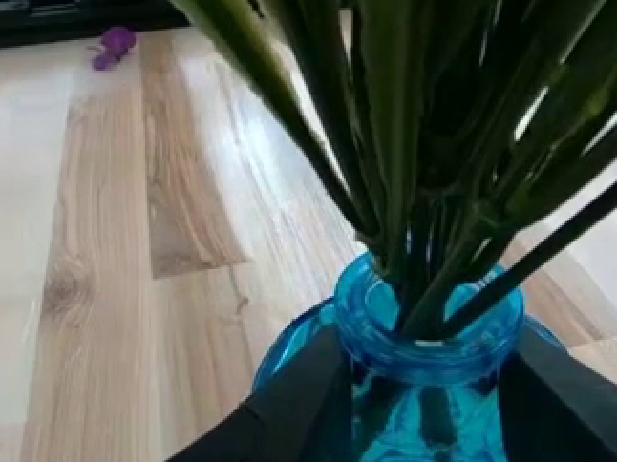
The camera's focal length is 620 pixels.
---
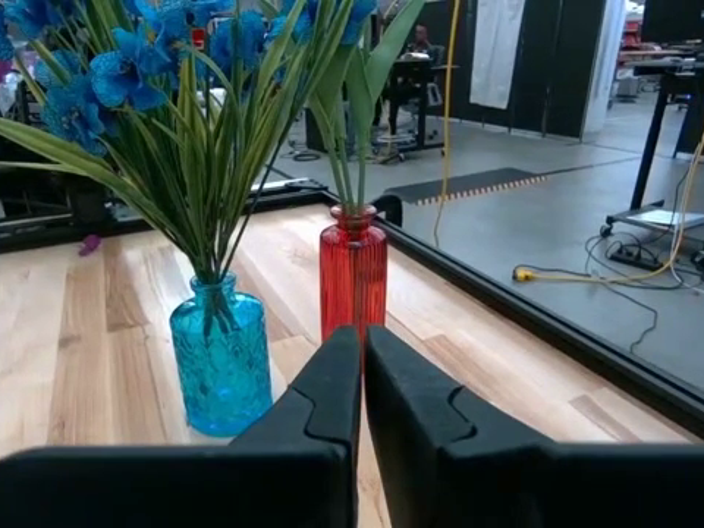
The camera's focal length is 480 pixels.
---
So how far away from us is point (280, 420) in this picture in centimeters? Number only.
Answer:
6.3
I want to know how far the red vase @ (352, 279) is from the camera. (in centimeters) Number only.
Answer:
36.0
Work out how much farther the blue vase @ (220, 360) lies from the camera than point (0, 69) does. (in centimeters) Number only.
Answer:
8.0
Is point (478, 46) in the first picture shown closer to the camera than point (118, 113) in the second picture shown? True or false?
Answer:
True
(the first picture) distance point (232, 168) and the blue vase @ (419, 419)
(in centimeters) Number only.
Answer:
24.5
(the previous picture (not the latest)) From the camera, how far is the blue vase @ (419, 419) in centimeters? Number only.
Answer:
9.4
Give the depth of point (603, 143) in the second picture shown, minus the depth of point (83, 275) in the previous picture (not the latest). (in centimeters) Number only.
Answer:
488.7
